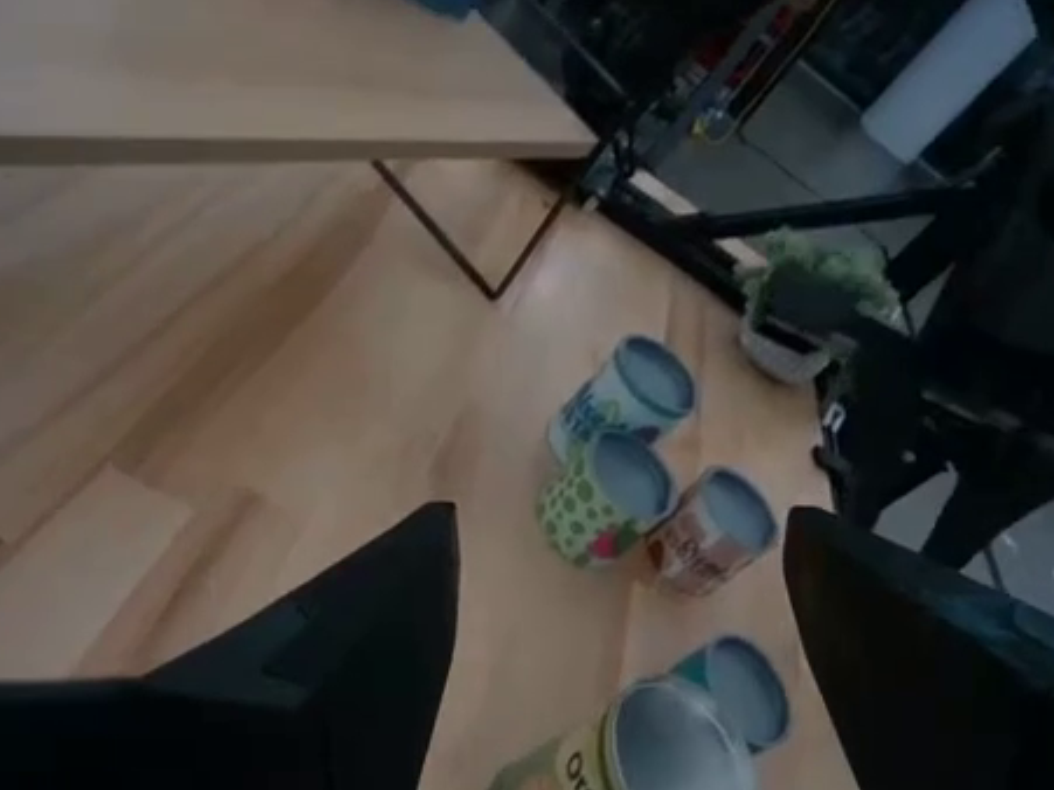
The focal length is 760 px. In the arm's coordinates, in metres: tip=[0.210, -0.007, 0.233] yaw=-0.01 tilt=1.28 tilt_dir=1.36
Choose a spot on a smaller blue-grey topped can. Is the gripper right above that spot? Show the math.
Smaller blue-grey topped can: pixel (636, 398)
Where the gripper would land: below the picture
Error right in the picture ≈ 0.137 m
Error up in the picture ≈ 0.282 m
Picture right, in the arm's axes = (cos(yaw), sin(yaw)) = (cos(-0.01), sin(-0.01)) = (1.000, -0.010)
Picture up, in the arm's axes = (-sin(yaw), cos(yaw)) = (0.010, 1.000)
Move = error right * picture right + error up * picture up = 0.137 * (1.000, -0.010) + 0.282 * (0.010, 1.000) = (0.140, 0.281) m
New position = tip + move = (0.210, -0.007) + (0.140, 0.281) = (0.350, 0.274) m
Distance to move = sqrt(0.140^2 + 0.281^2) = 0.314 m
Lined up (within 0.02 m)? 0.314 >= 0.02, so no
